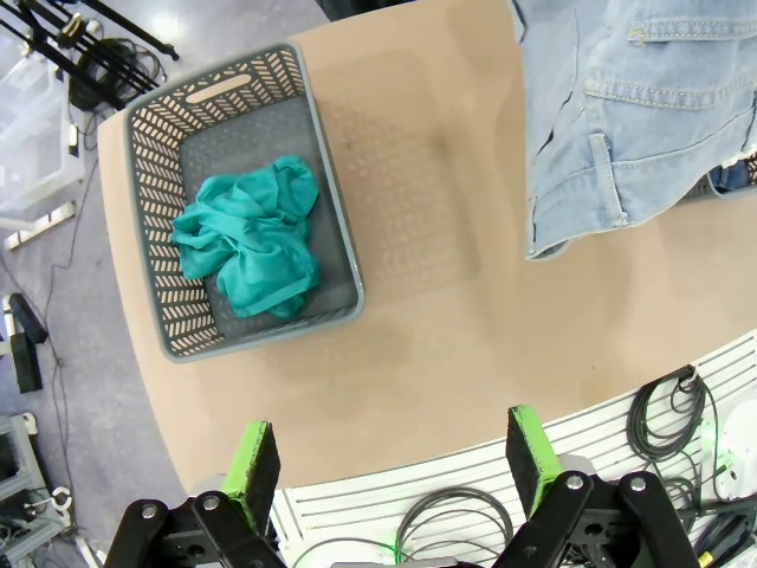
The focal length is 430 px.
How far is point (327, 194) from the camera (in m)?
0.514
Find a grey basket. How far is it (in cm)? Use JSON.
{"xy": [245, 113], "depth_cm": 52.1}
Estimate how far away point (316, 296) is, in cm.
51.8
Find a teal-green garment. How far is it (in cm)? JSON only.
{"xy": [245, 227], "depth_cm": 40.0}
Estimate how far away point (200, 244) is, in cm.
42.5
